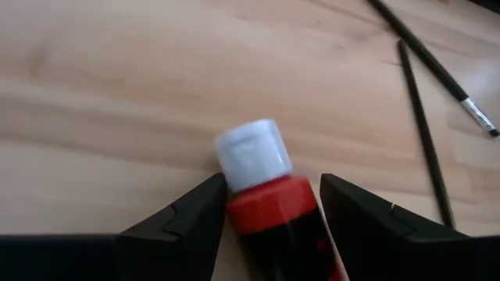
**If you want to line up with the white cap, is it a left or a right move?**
left

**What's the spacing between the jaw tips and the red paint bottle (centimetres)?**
2.0

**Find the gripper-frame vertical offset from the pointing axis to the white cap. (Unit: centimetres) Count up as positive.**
1.9

